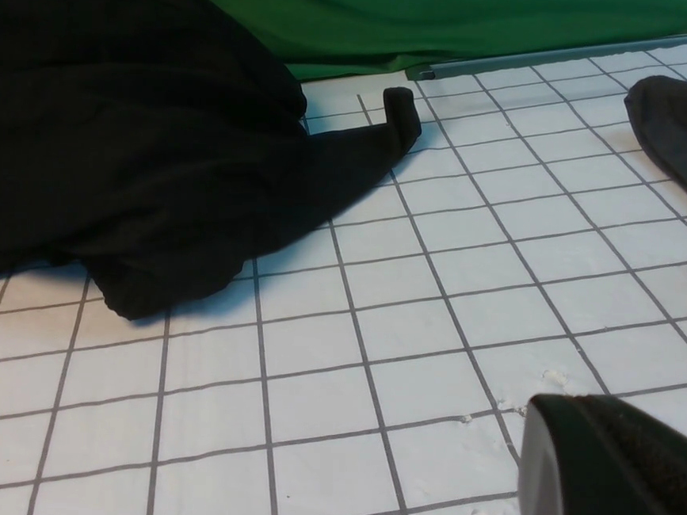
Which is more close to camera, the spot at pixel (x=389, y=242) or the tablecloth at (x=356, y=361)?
The tablecloth at (x=356, y=361) is closer to the camera.
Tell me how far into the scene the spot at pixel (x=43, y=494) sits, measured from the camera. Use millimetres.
About 282 millimetres.
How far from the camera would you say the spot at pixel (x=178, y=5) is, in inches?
I'd say 17.7 inches.
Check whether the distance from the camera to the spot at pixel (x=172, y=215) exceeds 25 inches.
no
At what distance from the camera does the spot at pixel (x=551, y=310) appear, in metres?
It's roughly 0.353 metres from the lens.
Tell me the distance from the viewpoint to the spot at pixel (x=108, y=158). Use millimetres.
It's roughly 355 millimetres from the lens.
